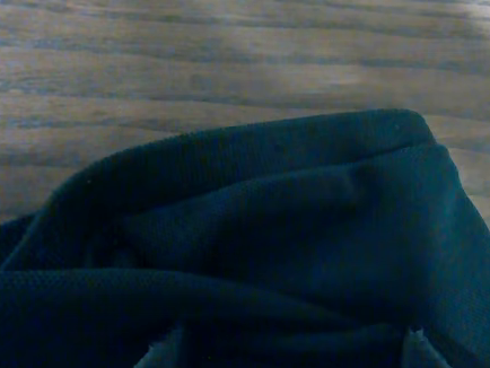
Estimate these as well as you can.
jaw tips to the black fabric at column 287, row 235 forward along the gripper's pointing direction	2.5 centimetres
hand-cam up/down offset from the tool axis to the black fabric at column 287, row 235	up by 1.5 centimetres
